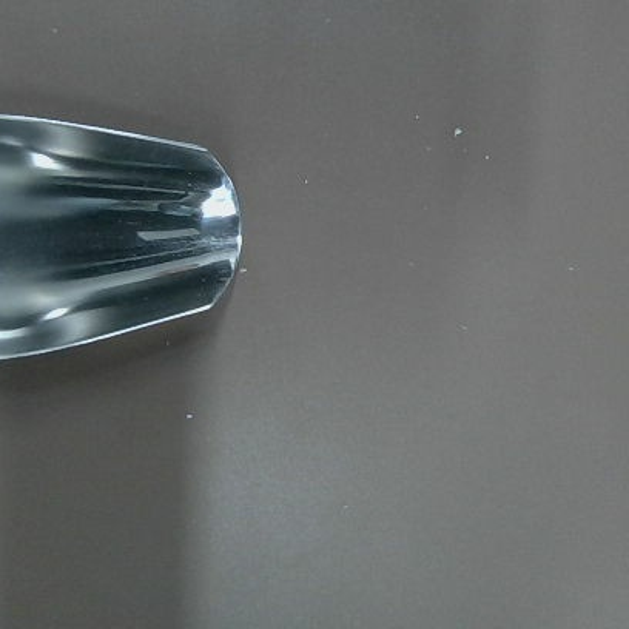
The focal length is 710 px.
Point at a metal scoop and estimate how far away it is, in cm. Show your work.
Location: (54, 238)
Opposite edges: (15, 116), (15, 356)
Apparent size = 356 - 116 = 240 px
True size ≈ 10.1 cm
Distance = focal length · true size / apparent size = 710 · 10.1 / 240 = 29.9 cm
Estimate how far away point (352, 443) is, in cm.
33.2
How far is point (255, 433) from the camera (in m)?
0.332
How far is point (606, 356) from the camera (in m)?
0.329
